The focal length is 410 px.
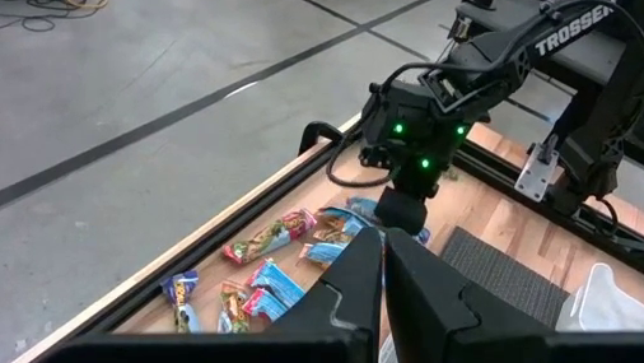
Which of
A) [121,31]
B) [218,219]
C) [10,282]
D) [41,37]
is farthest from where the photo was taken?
[121,31]

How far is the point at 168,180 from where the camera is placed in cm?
173.1

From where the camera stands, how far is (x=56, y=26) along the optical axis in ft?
7.979

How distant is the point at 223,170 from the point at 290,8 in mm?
1866

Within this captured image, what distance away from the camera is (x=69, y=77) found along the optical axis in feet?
6.952

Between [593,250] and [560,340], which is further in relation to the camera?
[593,250]

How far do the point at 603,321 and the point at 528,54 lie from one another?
39.0 centimetres

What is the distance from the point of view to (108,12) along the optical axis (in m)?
2.650

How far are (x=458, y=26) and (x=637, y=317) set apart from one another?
785 millimetres

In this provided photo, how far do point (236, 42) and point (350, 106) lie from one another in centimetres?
89.6

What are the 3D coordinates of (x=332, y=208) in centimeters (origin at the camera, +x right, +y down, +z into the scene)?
(1.7, 3.9, 60.7)

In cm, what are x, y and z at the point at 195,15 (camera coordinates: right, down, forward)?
(-85.4, -112.2, 280.7)

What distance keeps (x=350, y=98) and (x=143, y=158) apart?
118.4 centimetres

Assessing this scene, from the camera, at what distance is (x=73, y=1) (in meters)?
2.670

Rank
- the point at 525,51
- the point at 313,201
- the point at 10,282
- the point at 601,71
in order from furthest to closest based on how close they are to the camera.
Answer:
the point at 10,282 → the point at 601,71 → the point at 313,201 → the point at 525,51

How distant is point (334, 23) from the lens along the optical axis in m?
3.115

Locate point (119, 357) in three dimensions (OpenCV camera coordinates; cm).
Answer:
(-1.7, 1.5, 3.6)

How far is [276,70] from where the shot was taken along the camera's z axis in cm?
249.5

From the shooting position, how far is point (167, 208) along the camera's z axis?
1.626 meters

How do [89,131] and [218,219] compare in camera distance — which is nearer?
[218,219]

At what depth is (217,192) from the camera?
1718 mm

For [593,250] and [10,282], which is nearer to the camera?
[593,250]

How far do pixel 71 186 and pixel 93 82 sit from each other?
0.743m
